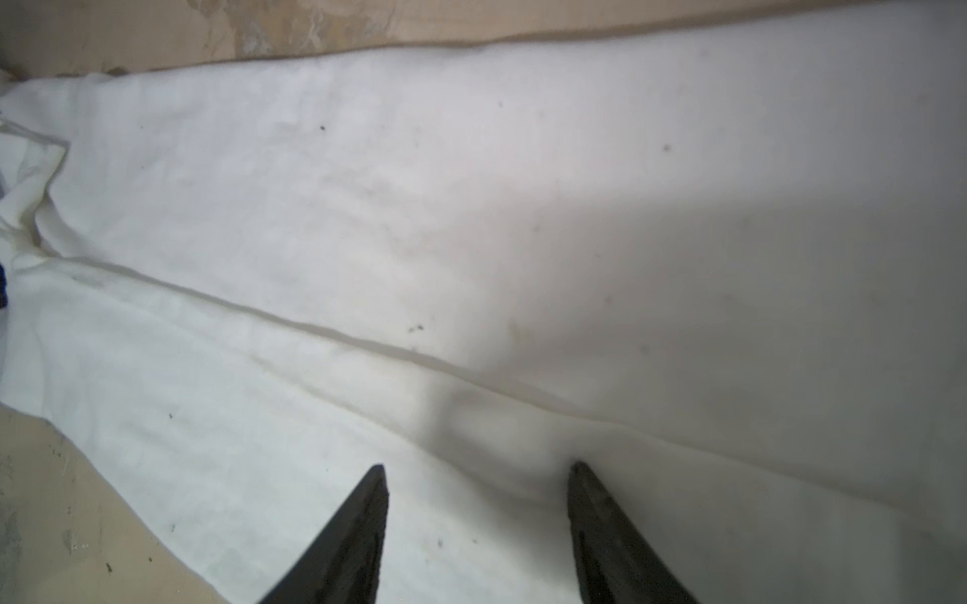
**My fingers need to get to the cloth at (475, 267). Left or right, up or down, forward or back, by how much each (centimetres)? Don't use digits.**
Right by zero centimetres, up by five centimetres and forward by four centimetres

